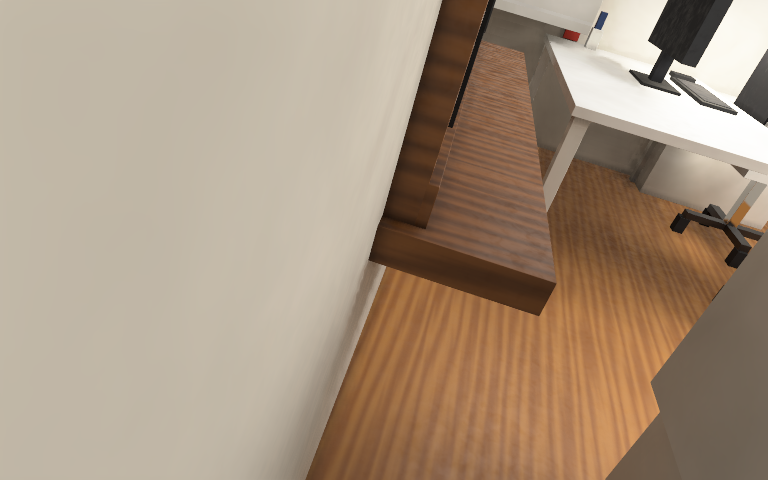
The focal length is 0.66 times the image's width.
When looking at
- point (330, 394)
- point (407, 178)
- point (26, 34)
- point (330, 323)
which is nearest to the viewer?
point (26, 34)

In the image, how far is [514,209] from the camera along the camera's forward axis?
111.7 centimetres

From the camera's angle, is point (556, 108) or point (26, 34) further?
point (556, 108)

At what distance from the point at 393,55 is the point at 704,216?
3.184 m

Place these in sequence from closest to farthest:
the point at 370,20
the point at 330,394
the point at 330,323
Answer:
the point at 370,20 < the point at 330,323 < the point at 330,394

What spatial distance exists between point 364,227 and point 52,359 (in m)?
0.591

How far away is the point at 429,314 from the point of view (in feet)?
6.173

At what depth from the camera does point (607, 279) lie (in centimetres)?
241.2

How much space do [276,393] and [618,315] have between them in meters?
2.074

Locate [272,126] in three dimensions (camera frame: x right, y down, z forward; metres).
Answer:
(-0.045, -0.046, 0.207)

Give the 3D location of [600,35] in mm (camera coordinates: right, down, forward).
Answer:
(1354, -1279, 3194)

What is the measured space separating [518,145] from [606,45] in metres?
2.419

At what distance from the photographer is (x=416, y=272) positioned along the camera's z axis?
3.134 feet

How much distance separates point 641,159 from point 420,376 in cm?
278.6

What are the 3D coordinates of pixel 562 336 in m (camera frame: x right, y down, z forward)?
(0.686, 0.371, 1.964)

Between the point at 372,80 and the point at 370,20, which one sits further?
the point at 372,80

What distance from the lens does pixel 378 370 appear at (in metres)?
1.594

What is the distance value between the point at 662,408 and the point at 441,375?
678 mm

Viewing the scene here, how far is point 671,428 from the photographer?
106.2 centimetres

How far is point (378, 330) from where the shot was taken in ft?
5.725

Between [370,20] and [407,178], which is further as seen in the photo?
[407,178]

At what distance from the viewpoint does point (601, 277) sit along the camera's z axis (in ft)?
7.922

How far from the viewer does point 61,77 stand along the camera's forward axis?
9.1 centimetres
